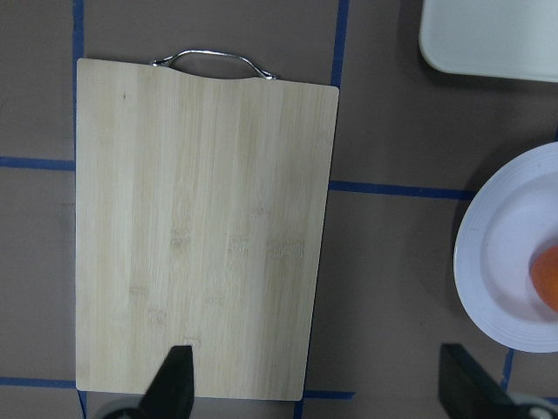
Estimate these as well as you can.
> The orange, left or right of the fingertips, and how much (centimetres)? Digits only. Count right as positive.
26.5
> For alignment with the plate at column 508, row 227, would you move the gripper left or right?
right
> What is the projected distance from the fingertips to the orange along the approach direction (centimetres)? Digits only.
26.0
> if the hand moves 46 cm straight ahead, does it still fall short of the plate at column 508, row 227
no
